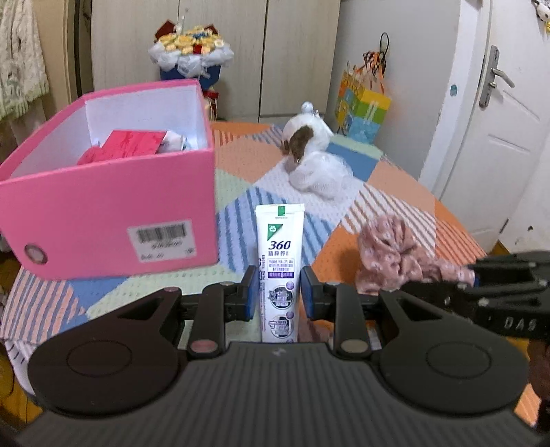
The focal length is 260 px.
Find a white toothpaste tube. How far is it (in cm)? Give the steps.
Position in the image: (279, 224)
Edges: (259, 273), (299, 273)
Span in the image = 299 - 259 = 40 px
Real span: about 2.2 cm
Depth = focal length * real span / span in the image = 260 * 2.2 / 40 = 14.3 cm
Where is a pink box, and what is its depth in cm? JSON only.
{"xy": [136, 215], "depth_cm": 15.7}
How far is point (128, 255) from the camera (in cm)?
17.7
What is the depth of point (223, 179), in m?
0.335
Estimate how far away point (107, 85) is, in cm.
73.8
